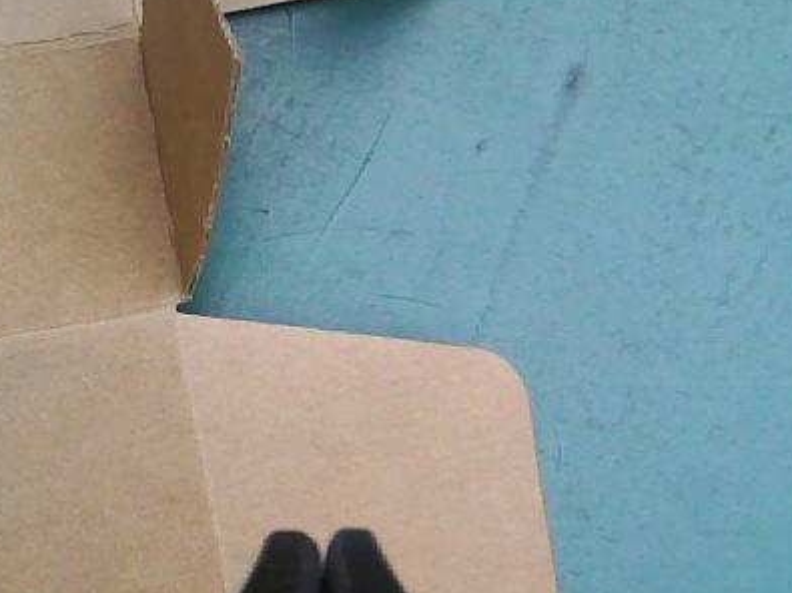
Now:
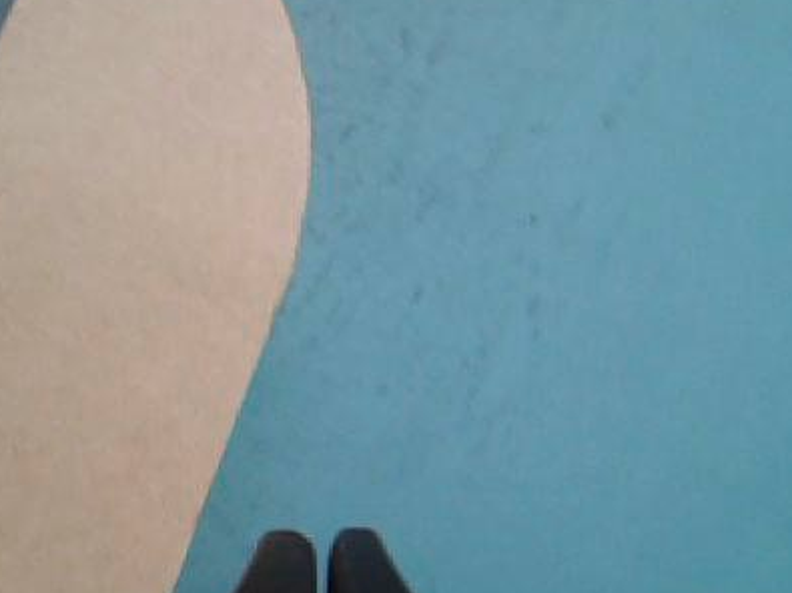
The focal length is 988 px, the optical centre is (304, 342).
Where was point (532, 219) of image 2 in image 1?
out of view
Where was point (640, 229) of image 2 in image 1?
out of view
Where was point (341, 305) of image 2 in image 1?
[779, 294]
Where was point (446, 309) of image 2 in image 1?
out of view
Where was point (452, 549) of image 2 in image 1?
out of view
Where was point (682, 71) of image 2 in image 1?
out of view
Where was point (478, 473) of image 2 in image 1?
out of view
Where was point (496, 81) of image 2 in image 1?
out of view
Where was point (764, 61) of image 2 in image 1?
out of view
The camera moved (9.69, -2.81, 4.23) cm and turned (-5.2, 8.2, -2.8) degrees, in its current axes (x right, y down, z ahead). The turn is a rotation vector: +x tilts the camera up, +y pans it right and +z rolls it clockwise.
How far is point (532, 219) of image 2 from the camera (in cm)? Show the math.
In image 1: out of view, so can't triangulate
Depth by eye ≈ 31.0 cm
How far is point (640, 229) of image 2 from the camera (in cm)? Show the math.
In image 1: out of view, so can't triangulate
Depth by eye ≈ 31.8 cm
